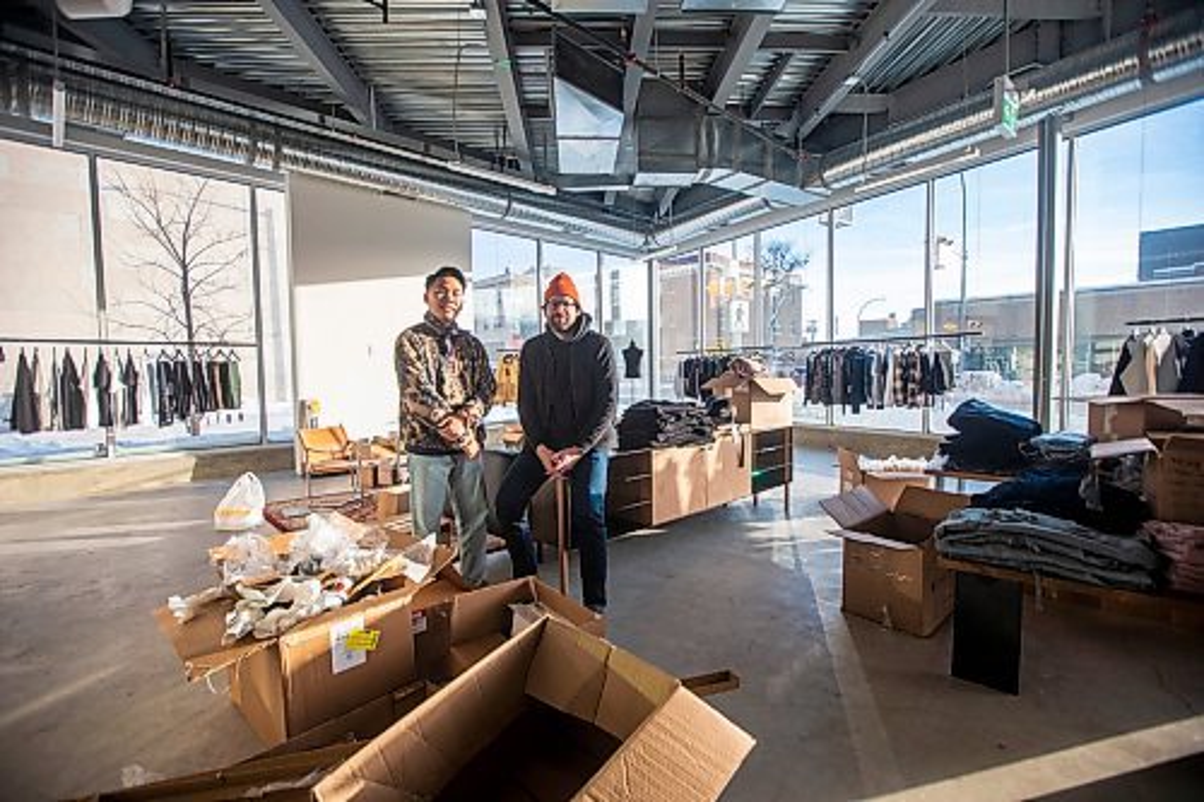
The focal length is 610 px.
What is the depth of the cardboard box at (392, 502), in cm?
414.5
